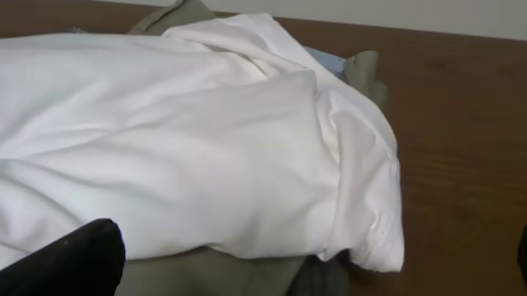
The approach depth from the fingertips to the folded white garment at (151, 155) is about 0.098 m.
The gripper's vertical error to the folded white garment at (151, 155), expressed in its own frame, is 0.046 m down.
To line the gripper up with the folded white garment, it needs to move 0.083 m to the left.
